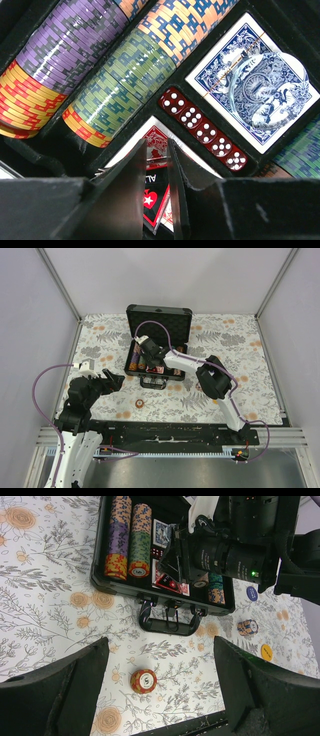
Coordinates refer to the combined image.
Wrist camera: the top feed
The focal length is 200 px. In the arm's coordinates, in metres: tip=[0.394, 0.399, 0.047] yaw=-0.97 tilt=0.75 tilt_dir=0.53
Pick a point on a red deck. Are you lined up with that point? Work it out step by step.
Red deck: at (159, 142)
Spot straight below the gripper: (156, 142)
Error right in the picture ≈ 0.003 m
Error up in the picture ≈ 0.001 m
Picture right, in the arm's axes = (cos(yaw), sin(yaw)) = (cos(-0.97), sin(-0.97)) = (0.565, -0.825)
Picture up, in the arm's axes = (-sin(yaw), cos(yaw)) = (0.825, 0.565)
Move = error right · picture right + error up · picture up = 0.003 · (0.565, -0.825) + 0.001 · (0.825, 0.565) = (0.003, -0.002) m
Goal = tip + move = (0.394, 0.399) + (0.003, -0.002) = (0.397, 0.397) m
Length of the move = √(0.003² + (-0.002)²) = 0.004 m
Lined up (within 0.02 m)? 0.004 < 0.02, so yes
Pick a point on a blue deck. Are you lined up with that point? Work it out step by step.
Blue deck: at (252, 97)
Spot straight below the gripper: (156, 142)
Error right in the picture ≈ 0.075 m
Error up in the picture ≈ 0.035 m
Picture right, in the arm's axes = (cos(yaw), sin(yaw)) = (cos(-0.97), sin(-0.97)) = (0.565, -0.825)
Picture up, in the arm's axes = (-sin(yaw), cos(yaw)) = (0.825, 0.565)
Move = error right · picture right + error up · picture up = 0.075 · (0.565, -0.825) + 0.035 · (0.825, 0.565) = (0.071, -0.042) m
Goal = tip + move = (0.394, 0.399) + (0.071, -0.042) = (0.465, 0.357) m
Length of the move = √(0.071² + (-0.042)²) = 0.082 m
Lined up (within 0.02 m)? 0.082 ≥ 0.02, so no
